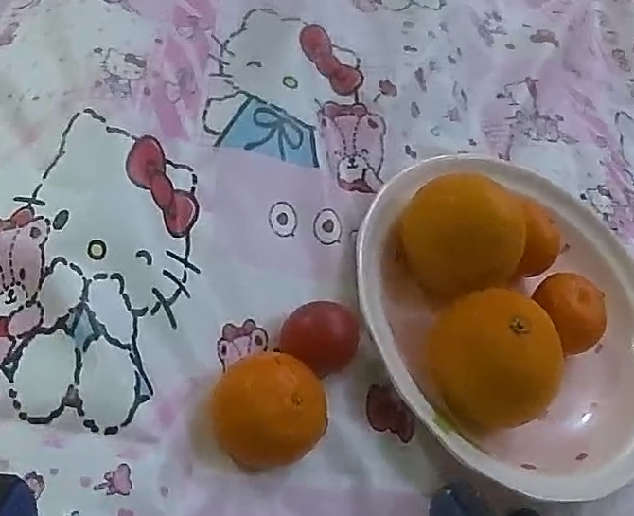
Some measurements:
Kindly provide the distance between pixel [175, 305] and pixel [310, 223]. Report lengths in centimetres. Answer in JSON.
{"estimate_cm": 8.3}
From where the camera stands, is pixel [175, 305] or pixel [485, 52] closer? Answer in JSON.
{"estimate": "pixel [175, 305]"}
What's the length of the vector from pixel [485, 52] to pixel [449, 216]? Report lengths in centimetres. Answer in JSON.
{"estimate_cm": 22.7}
